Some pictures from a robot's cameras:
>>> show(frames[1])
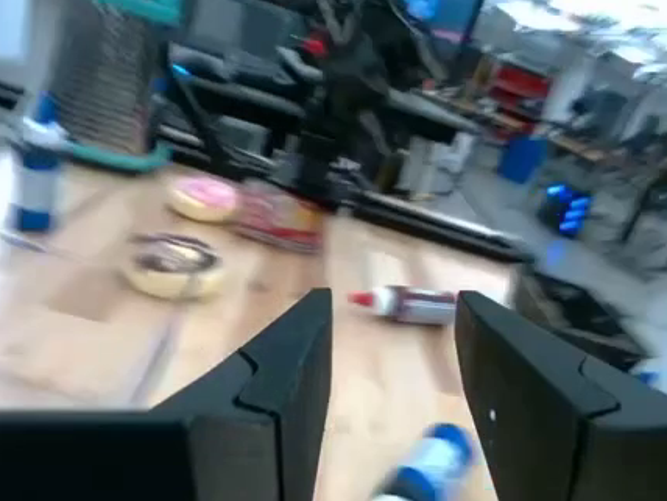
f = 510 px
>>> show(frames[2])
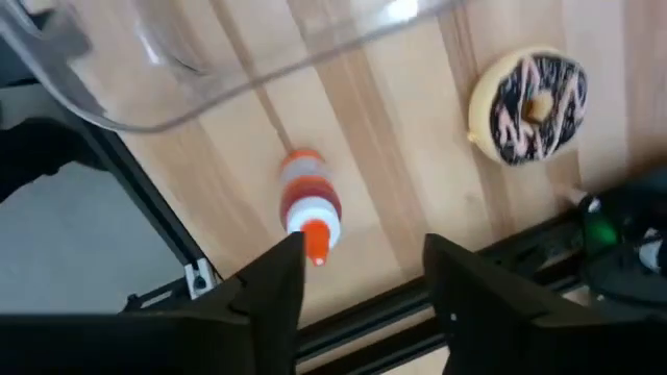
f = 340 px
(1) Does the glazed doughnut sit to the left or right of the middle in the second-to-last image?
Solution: left
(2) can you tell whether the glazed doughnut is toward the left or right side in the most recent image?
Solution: right
